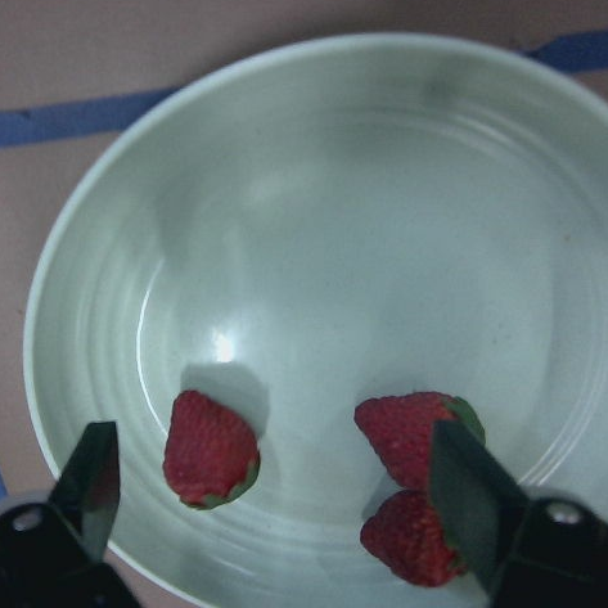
From the wrist camera, does the strawberry at (211, 453) show up left or right of the gripper?
A) left B) right
Answer: A) left
Looking through the gripper camera, what's the vertical distance between the gripper's aim line and the strawberry at (211, 453)?
Answer: 0.017 m down
What's the left-right and up-down distance between where the gripper is pointing and the plate at (351, 219)?
A) 0.023 m to the right, then 0.057 m up B) 0.023 m to the left, then 0.057 m down C) 0.023 m to the right, then 0.057 m down D) 0.023 m to the left, then 0.057 m up
Answer: A) 0.023 m to the right, then 0.057 m up
Is the plate at (351, 219) beyond where the jaws end up after a 0.041 m advance along their pointing direction?
A) Yes B) No
Answer: B) No
How far must the end effector move forward until its tips are level with the strawberry at (211, 453)?
A) 0.029 m B) 0.049 m C) 0.085 m
Answer: A) 0.029 m
